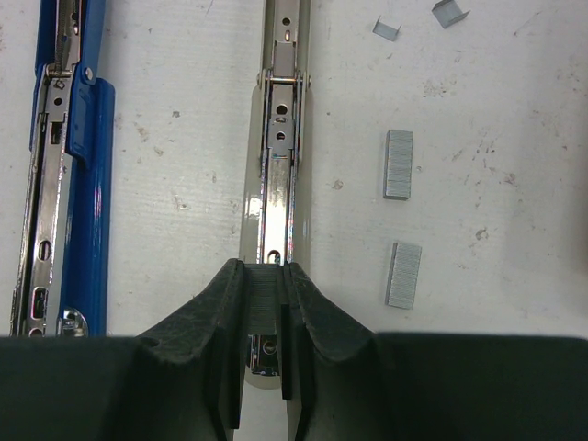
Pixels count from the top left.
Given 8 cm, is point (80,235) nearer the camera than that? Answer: nope
